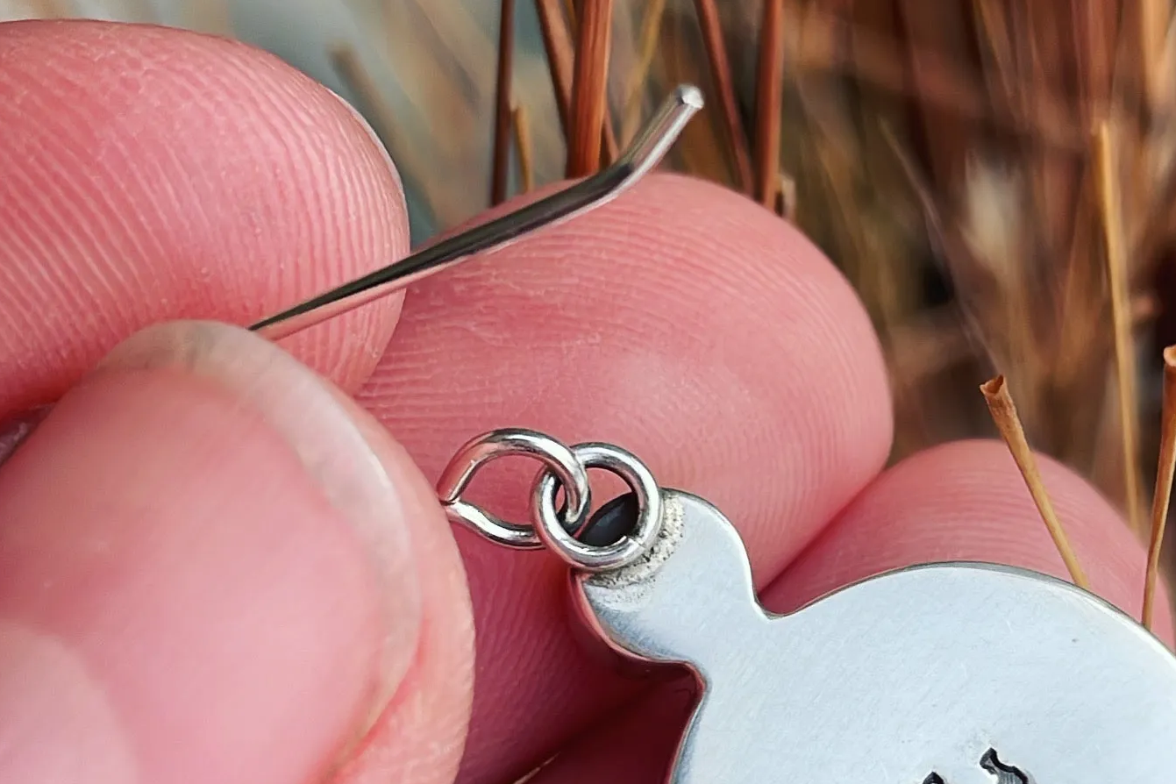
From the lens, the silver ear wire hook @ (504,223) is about 85 millimeters away.
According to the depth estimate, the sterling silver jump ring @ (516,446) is 95 millimeters from the camera.
